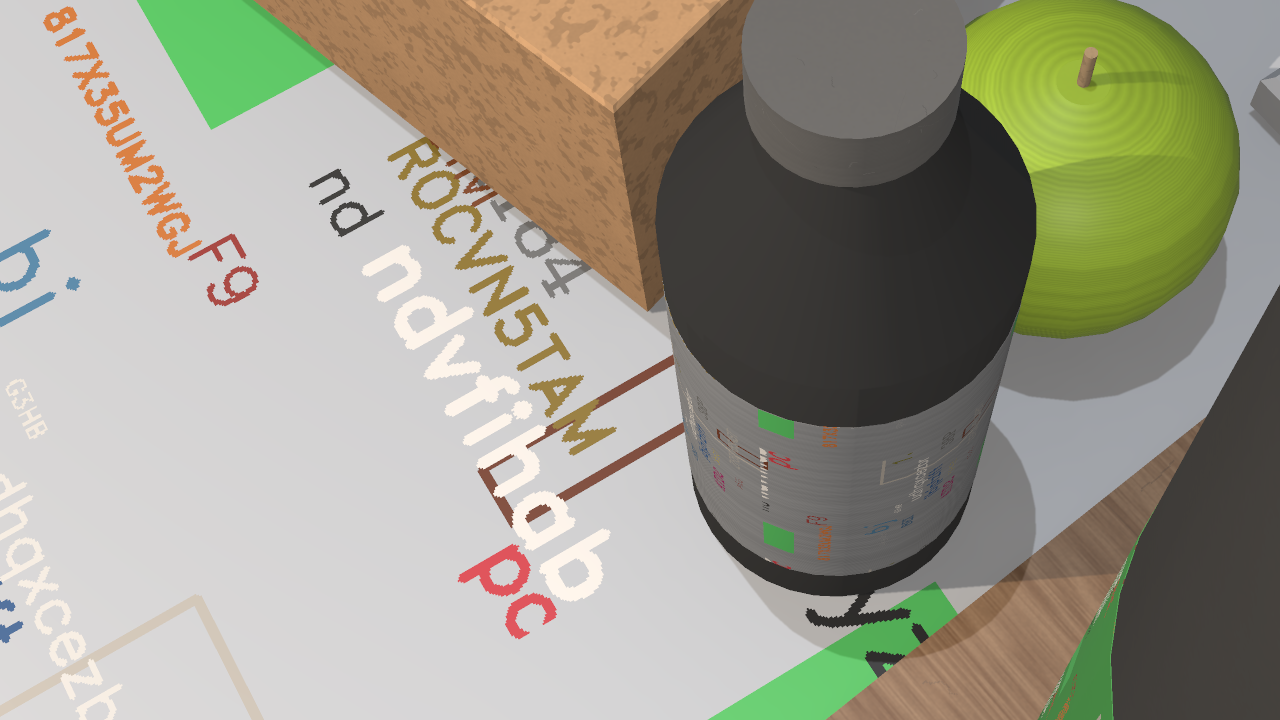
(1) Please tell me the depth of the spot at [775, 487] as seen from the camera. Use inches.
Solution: 12.8 inches.
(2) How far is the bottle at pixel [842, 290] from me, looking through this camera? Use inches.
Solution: 10.5 inches.
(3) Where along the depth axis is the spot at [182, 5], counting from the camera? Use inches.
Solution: 17.8 inches.
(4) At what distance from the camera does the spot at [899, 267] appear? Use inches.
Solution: 10.4 inches.
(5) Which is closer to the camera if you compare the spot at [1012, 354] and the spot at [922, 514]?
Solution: The spot at [922, 514].
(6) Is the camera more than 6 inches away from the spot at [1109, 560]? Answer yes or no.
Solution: Yes.
